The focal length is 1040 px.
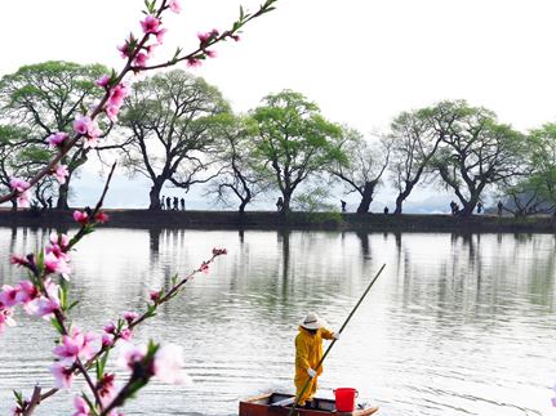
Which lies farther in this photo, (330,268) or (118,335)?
(330,268)

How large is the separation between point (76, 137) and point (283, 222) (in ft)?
240

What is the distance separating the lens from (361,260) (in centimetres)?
4087

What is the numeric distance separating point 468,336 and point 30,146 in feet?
189

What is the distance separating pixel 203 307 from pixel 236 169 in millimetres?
52508

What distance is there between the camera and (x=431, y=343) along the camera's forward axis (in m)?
20.0

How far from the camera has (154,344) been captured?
1.67 metres

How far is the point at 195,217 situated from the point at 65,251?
71.0 m

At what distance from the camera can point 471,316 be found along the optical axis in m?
24.2

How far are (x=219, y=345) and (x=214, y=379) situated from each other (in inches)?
111

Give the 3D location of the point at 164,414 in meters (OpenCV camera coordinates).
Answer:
(-1.48, 2.70, 13.73)

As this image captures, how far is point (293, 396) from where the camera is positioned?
14.0 meters

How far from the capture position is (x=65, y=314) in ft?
8.49

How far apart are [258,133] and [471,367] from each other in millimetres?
60531

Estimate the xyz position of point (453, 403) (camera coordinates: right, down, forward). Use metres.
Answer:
(2.52, 2.82, 14.86)

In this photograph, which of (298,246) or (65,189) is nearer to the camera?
(298,246)

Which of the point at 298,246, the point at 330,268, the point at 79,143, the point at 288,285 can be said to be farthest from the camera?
the point at 298,246

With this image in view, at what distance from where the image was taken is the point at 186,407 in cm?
1413

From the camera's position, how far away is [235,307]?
2449cm

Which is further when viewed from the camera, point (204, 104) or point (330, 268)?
point (204, 104)

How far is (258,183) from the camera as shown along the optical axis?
3113 inches

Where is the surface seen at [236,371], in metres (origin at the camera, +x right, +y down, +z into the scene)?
(-0.65, 2.60, 16.60)

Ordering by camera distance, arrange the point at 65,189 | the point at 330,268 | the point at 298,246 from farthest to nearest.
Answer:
the point at 65,189, the point at 298,246, the point at 330,268
